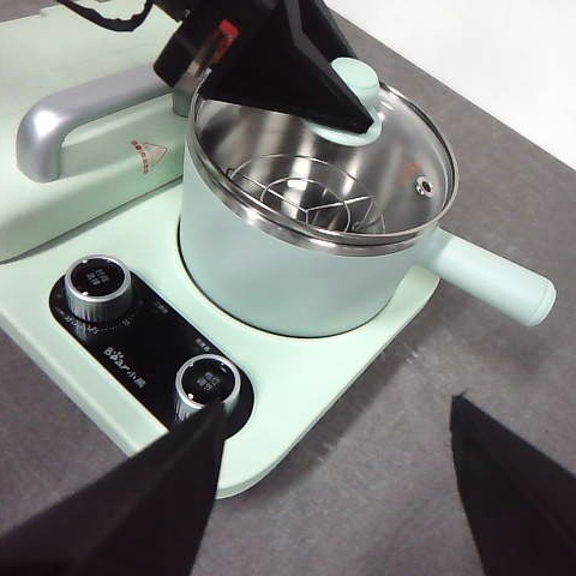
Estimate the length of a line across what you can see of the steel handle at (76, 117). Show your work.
Real size ≈ 9.3 cm
Opposite edges: (17, 163), (144, 65)
Size in the image = √((144 − 17)² + (163 − 65)²) = 160 px
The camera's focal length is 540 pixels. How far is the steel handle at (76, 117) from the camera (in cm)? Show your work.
Depth = focal length × real size / size in the image = 540 × 9.3 / 160 = 31.4 cm
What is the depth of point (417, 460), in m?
0.366
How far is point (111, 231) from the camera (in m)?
0.339
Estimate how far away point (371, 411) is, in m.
0.379
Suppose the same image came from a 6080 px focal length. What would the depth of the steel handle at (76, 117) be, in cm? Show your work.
Depth = focal length × real size / size in the image = 6080 × 9.3 / 160 = 353.4 cm
